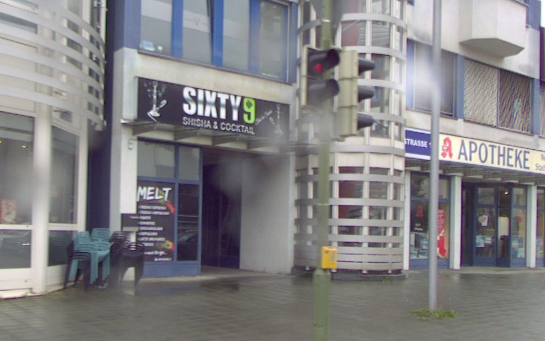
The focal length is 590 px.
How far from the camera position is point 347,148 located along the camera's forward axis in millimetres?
15059

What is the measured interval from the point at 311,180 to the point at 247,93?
4853mm

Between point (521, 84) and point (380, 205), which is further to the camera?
point (521, 84)

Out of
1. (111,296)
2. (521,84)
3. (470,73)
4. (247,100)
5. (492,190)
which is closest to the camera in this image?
(111,296)

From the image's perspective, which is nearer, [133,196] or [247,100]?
[133,196]

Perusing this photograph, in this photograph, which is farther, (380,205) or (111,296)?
(380,205)

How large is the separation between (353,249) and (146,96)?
610 centimetres

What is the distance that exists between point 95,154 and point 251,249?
17.7 ft

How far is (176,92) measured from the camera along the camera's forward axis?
13.5m

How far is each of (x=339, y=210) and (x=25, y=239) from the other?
25.4 ft

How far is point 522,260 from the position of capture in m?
23.7

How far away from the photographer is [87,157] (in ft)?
45.4

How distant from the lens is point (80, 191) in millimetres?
12238

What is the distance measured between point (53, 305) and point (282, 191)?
7.99 meters

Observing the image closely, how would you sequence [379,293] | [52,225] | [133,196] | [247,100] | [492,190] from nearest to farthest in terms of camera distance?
[52,225] → [379,293] → [133,196] → [247,100] → [492,190]

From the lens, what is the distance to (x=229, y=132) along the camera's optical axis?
1451 centimetres

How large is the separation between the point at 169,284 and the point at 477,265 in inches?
552

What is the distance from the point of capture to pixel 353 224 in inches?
616

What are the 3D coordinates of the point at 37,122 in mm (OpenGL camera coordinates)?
(-4257, 862, -10367)

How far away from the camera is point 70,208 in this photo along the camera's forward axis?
42.1 ft

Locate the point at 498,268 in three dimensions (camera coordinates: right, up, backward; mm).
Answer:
(7597, -3254, -21601)

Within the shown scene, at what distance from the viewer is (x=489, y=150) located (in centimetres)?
2185

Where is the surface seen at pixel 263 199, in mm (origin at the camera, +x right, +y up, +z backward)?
(-287, -783, -16685)
